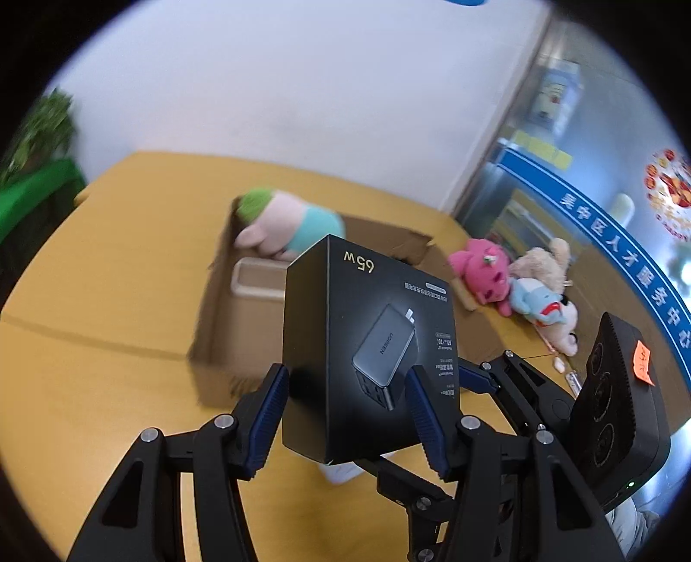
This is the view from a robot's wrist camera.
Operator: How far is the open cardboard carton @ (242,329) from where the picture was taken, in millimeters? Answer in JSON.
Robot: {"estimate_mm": 328}
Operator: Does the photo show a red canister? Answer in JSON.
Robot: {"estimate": false}
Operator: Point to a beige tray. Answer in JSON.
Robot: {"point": [259, 277]}
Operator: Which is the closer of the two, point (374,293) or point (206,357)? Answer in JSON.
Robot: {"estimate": "point (374,293)"}
